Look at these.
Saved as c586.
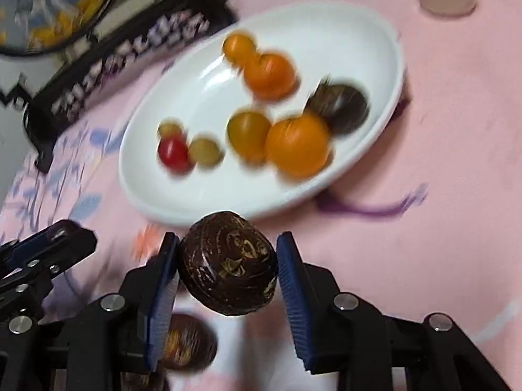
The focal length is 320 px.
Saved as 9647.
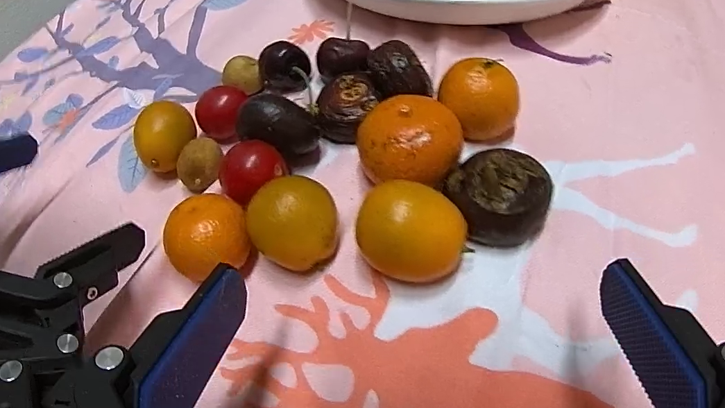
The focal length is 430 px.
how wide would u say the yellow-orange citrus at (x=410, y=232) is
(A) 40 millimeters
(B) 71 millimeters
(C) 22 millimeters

A

